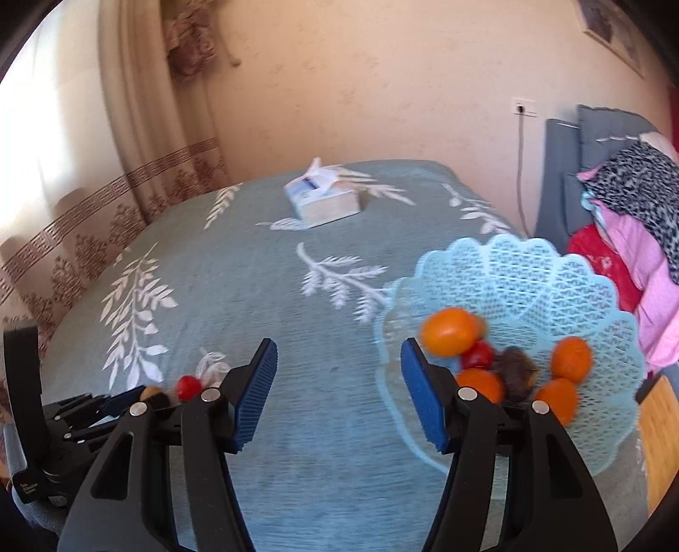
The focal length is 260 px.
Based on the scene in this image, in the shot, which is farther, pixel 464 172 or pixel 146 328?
pixel 464 172

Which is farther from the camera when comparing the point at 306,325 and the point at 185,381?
the point at 306,325

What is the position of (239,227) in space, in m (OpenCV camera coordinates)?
(-0.174, -0.093, 0.443)

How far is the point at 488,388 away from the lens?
13.0cm

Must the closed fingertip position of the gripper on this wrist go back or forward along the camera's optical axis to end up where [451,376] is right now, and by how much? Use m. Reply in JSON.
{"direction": "back", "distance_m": 0.044}

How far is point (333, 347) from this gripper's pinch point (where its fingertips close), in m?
0.096

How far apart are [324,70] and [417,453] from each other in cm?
123.0

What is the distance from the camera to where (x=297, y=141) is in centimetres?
104.3

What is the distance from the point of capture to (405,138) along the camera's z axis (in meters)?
1.029

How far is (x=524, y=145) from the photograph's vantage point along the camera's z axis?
0.974 m

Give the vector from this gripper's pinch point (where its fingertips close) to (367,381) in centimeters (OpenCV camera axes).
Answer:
(2.3, 4.3, 6.2)

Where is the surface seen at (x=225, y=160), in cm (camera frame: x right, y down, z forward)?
(-52.7, -56.4, 107.8)

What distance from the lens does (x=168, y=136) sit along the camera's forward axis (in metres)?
0.650

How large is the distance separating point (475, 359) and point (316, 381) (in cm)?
12.3

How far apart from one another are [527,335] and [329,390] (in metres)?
0.177

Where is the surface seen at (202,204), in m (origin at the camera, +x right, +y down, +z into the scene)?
(-0.326, -0.181, 0.560)

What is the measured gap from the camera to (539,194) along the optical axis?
1123 mm

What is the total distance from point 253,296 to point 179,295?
0.126m

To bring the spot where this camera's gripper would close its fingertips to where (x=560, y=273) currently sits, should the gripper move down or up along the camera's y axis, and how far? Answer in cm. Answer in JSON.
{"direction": "up", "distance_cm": 4.2}

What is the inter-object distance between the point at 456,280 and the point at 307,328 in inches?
5.72

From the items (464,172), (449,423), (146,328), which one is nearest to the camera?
(449,423)

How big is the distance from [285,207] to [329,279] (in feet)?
0.804

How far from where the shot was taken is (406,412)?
0.165 meters

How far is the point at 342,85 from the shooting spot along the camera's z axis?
35.17 inches

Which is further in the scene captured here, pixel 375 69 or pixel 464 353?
pixel 375 69

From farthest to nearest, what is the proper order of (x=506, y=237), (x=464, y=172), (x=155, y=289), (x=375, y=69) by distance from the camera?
(x=464, y=172), (x=375, y=69), (x=155, y=289), (x=506, y=237)

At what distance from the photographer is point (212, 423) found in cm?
6.3
